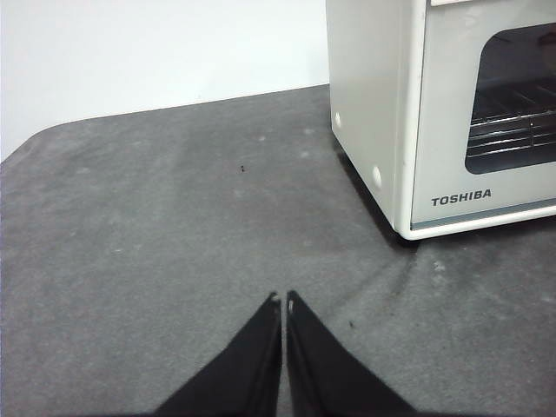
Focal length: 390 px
Checking: how far is the surface at column 468, row 170 from my camera right now?
[A] 25.7 centimeters
[B] 47.9 centimeters
A
Tell me if the surface at column 204, row 359 is beyond 15 centimeters from the camera.
[A] No
[B] Yes
B
Where along the depth axis is the surface at column 427, row 40, counting from the camera?
[A] 34.6 centimeters
[B] 20.6 centimeters
B
Please report the distance between the lens and the surface at column 212, row 38.
[A] 29.2 centimeters
[B] 6.1 centimeters
[C] 64.0 centimeters
[D] 13.3 centimeters
C
Which has more distance from the camera: the surface at column 220, row 115 or the surface at column 115, row 266?
[A] the surface at column 115, row 266
[B] the surface at column 220, row 115
B
Estimate the distance from the camera to the surface at column 276, row 147.
[A] 109.9 centimeters
[B] 23.4 centimeters
[C] 50.7 centimeters
C
